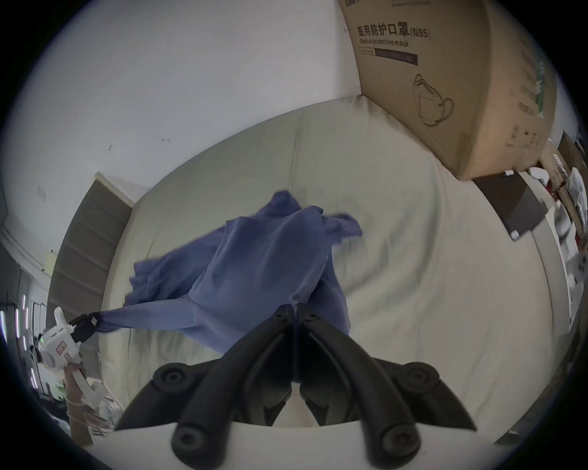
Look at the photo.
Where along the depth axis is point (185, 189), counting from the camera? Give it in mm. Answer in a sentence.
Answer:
Point (185, 189) lies at roughly 556 millimetres from the camera.
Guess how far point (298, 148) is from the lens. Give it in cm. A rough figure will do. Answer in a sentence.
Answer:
From the viewpoint of this photo, point (298, 148) is 43 centimetres away.
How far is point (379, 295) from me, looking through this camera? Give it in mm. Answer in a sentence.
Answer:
From the viewpoint of this photo, point (379, 295) is 211 millimetres away.
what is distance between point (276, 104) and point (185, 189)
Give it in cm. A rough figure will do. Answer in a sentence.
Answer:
Taking depth into account, point (276, 104) and point (185, 189) are 51 centimetres apart.
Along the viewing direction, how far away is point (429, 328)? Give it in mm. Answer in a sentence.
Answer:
From the viewpoint of this photo, point (429, 328) is 164 millimetres away.
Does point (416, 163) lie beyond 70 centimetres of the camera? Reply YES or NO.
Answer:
NO
